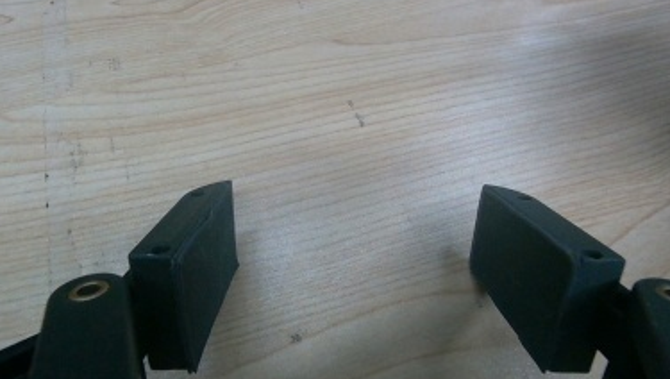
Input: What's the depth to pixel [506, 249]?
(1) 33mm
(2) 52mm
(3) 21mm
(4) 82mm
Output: 4
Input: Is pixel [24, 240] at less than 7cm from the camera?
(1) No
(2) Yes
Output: 1
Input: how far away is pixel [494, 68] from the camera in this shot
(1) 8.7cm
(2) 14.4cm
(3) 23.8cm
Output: 2
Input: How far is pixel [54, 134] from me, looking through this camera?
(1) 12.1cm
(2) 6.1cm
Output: 1
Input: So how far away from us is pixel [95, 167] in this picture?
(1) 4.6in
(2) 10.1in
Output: 1
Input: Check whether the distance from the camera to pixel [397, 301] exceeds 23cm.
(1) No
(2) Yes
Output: 1
